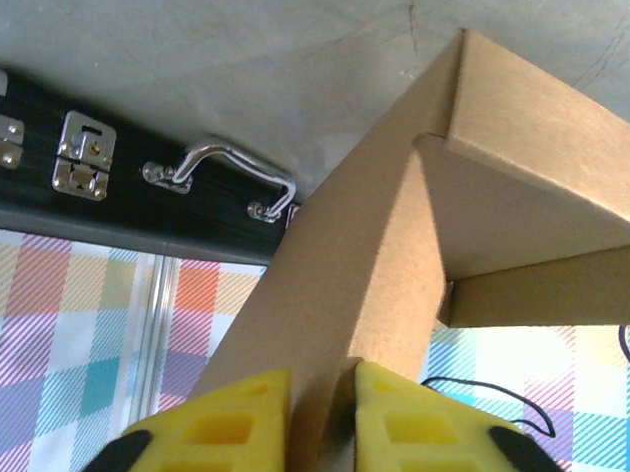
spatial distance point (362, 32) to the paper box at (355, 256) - 8 cm
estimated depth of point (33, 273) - 51 cm
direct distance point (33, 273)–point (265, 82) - 50 cm
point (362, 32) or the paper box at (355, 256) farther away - Point (362, 32)
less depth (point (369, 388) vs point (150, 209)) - Point (369, 388)
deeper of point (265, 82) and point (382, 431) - Point (265, 82)
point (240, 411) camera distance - 7 cm
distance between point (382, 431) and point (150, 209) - 21 cm
